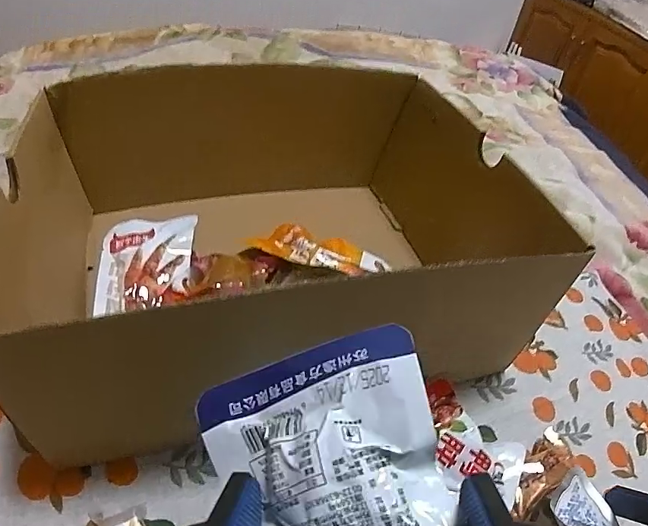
Q: Which one is farther, camera-wise: the spot at pixel (x=333, y=355) or the spot at pixel (x=342, y=284)?
A: the spot at pixel (x=342, y=284)
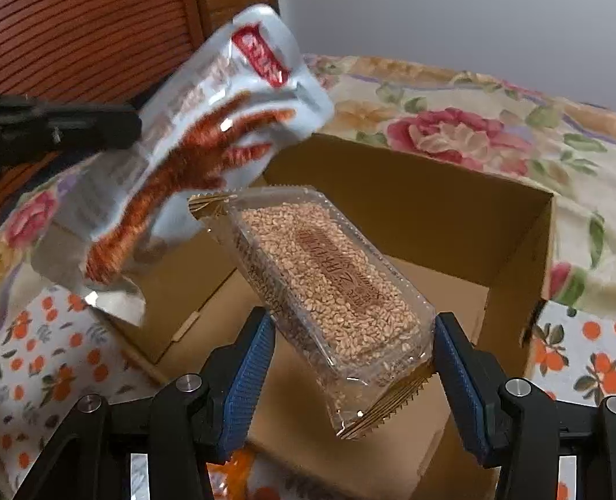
Q: Which one is farther, camera-wise: the spot at pixel (x=275, y=228) or the spot at pixel (x=514, y=34)?
A: the spot at pixel (x=514, y=34)
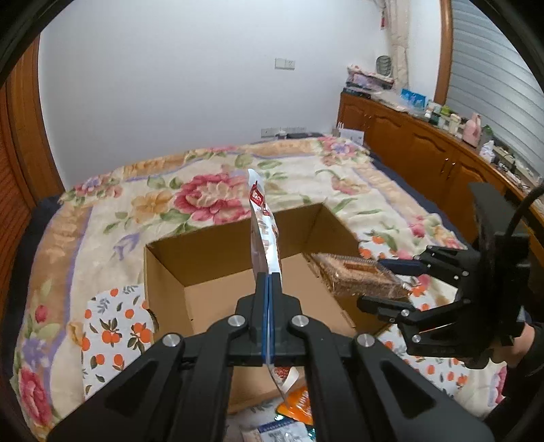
Q: Which one is farther, camera-wise: the spot at pixel (x=315, y=103) or the spot at pixel (x=113, y=117)?
A: the spot at pixel (x=315, y=103)
